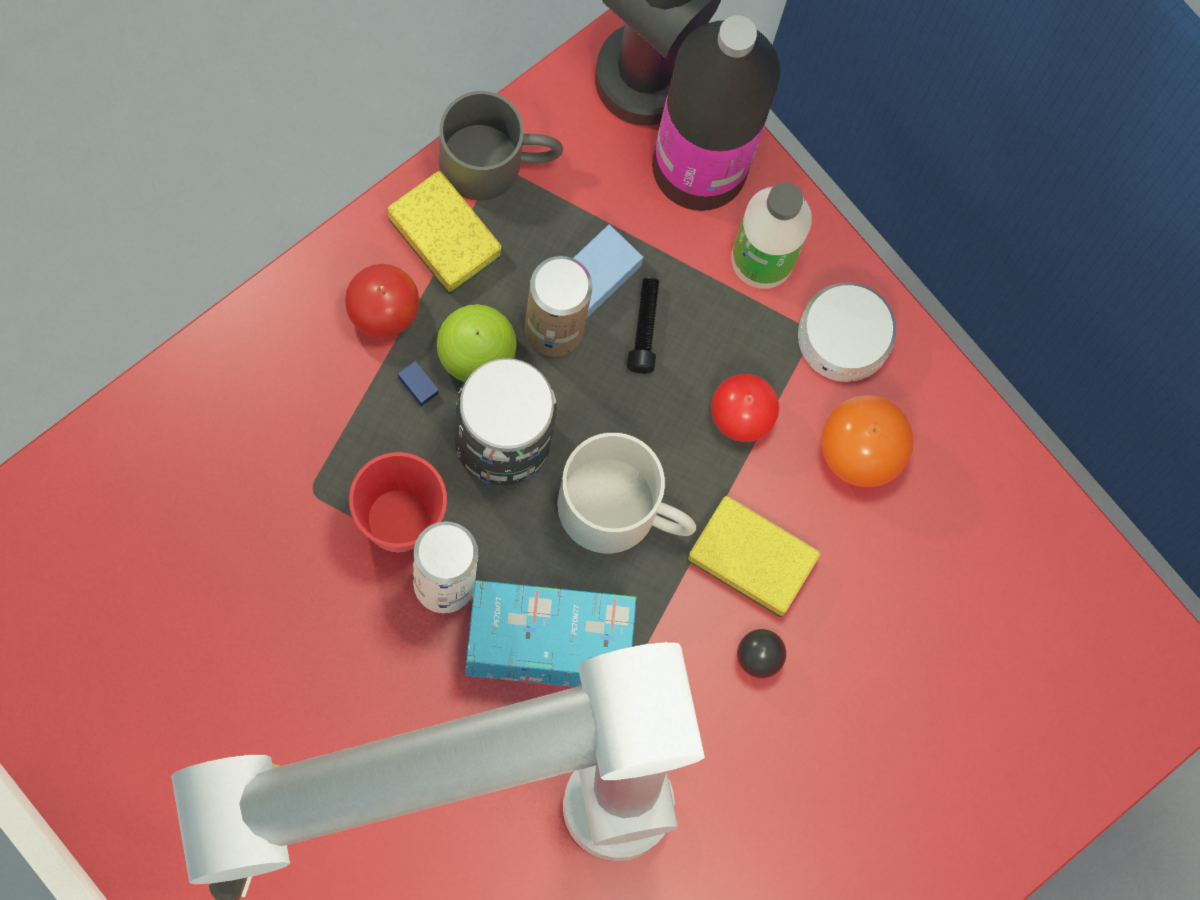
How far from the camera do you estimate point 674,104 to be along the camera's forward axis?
2.41m

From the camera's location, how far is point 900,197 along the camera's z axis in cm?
321.4

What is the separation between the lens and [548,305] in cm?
241.8

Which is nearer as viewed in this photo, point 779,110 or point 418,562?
point 418,562

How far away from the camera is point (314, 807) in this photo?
1977mm

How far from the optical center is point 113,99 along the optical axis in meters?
3.33

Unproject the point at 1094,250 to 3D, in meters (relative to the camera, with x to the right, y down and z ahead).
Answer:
(0.497, -0.201, 2.870)

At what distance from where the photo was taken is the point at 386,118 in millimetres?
3341

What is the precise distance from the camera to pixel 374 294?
8.162 feet

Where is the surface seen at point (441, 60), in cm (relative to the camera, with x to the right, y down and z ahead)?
(-18.7, -45.9, 336.4)

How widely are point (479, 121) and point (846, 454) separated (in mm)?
455

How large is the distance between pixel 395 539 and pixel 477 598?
0.12 metres

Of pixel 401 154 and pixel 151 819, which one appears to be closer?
pixel 151 819

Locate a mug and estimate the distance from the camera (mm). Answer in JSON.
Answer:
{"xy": [487, 145], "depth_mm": 2588}

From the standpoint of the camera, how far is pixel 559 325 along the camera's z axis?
2449mm

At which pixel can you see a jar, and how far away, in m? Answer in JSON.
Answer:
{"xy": [504, 421], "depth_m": 2.400}

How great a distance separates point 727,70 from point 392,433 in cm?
45.4

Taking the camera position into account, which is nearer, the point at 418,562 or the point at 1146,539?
the point at 418,562

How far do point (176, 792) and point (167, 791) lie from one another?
41.7 centimetres
